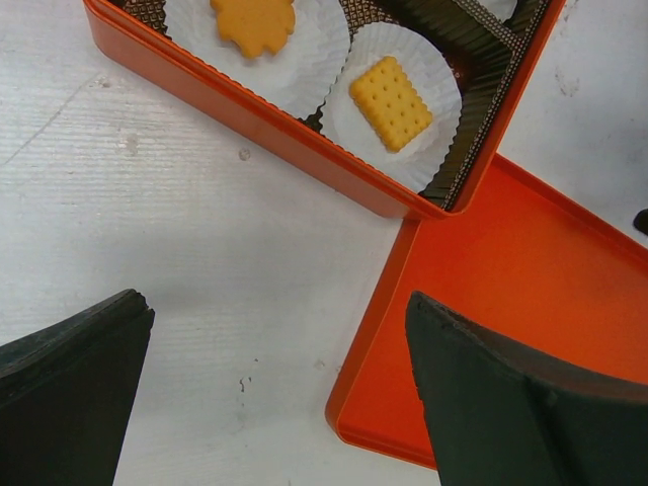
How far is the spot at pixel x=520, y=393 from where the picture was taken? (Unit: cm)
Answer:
7.6 cm
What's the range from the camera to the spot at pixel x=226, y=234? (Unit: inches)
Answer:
9.3 in
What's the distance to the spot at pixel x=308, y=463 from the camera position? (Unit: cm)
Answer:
26.7 cm
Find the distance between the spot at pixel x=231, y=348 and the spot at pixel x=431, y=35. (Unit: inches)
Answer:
8.3 in
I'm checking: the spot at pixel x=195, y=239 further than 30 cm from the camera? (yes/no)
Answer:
No
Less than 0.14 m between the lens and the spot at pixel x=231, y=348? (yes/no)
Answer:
No
